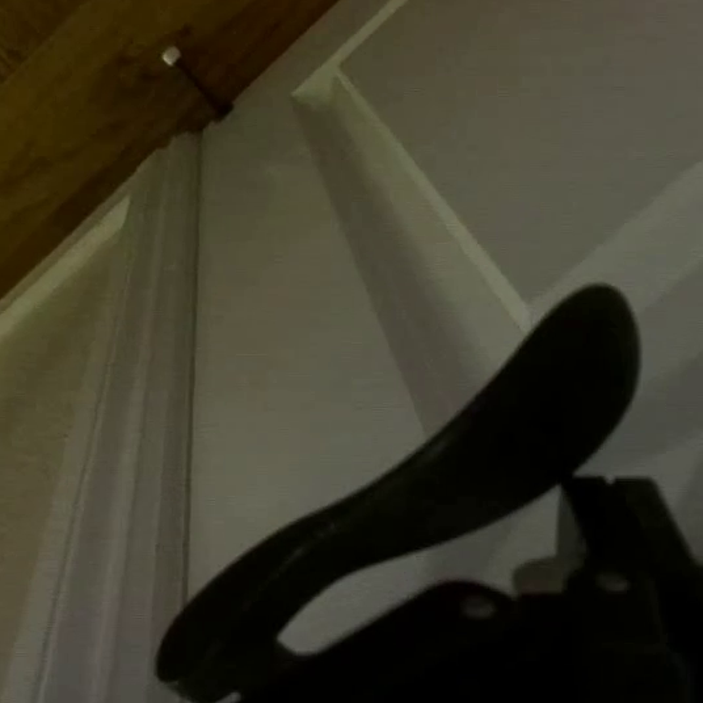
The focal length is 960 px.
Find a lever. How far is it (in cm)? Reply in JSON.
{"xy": [436, 483], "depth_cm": 15.9}
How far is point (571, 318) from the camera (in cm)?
15.4
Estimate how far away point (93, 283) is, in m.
0.808
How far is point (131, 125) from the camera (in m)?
0.991
